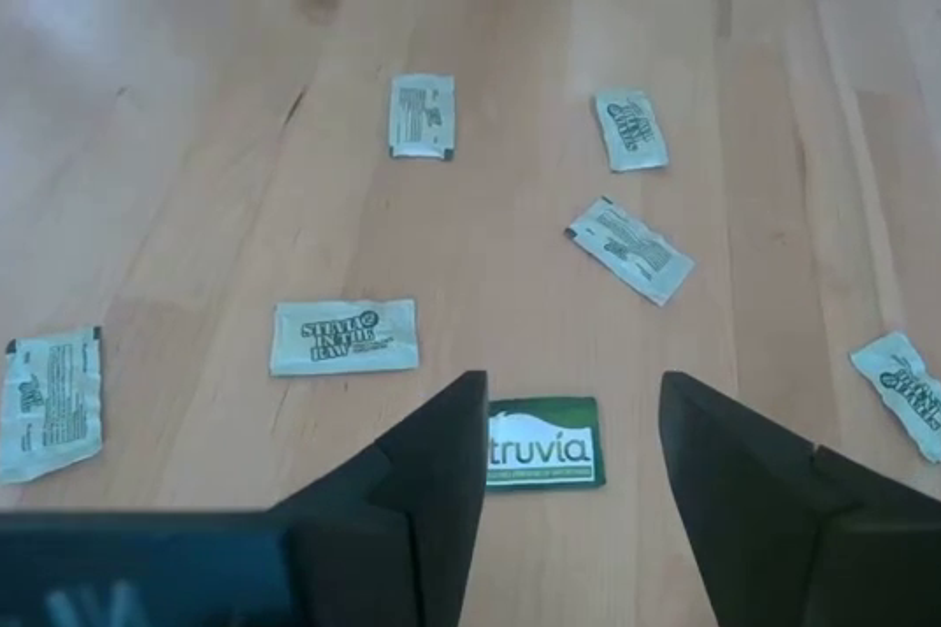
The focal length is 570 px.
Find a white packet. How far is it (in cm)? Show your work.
Location: (51, 380)
Edge pixels: (2, 404), (100, 404)
Apparent span = 100 - 2 = 98 px
Physical span ~ 3.6 cm
Depth = focal length * physical span / apparent span = 570 * 3.6 / 98 = 20.9 cm
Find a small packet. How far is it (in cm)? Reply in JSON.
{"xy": [887, 360], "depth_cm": 27.9}
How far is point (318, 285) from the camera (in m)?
0.264
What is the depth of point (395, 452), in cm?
7.1
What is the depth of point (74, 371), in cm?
23.2
